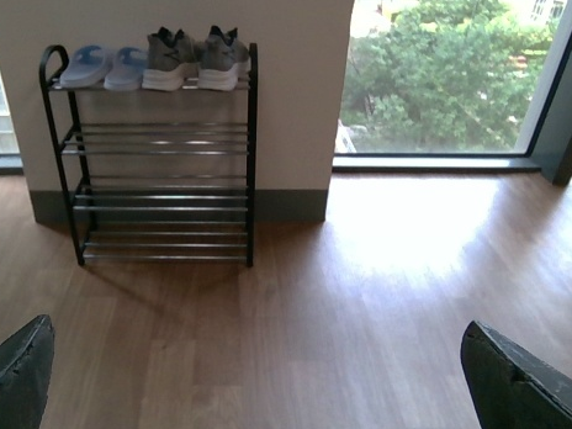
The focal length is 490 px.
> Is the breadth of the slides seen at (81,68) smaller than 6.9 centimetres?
Nope.
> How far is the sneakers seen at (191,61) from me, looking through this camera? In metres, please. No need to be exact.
~1.17 metres.
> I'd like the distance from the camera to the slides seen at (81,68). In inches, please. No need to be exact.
~46 inches.
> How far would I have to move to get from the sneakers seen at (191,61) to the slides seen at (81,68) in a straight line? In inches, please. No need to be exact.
~10 inches.
